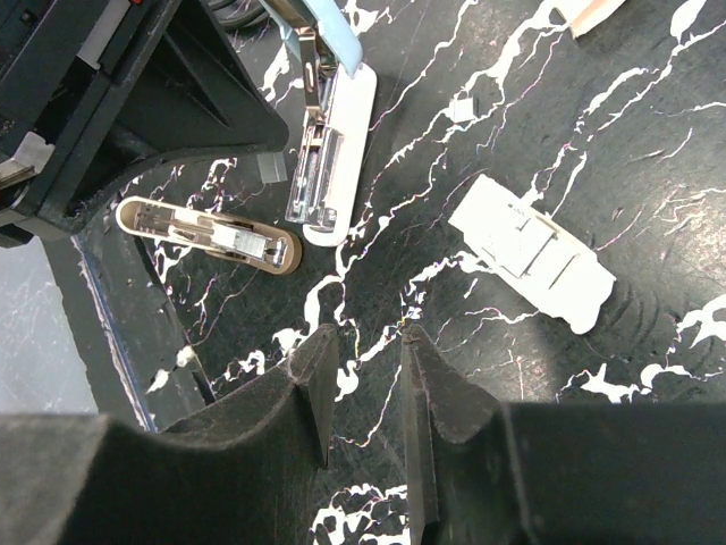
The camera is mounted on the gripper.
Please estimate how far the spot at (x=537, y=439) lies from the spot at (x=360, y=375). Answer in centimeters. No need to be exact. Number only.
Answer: 25
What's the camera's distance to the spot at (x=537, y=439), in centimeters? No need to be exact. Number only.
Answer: 3
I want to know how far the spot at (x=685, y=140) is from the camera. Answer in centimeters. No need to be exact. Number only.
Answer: 19
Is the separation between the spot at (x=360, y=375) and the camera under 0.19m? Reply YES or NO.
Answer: NO
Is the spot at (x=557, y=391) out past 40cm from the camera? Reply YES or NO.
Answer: NO
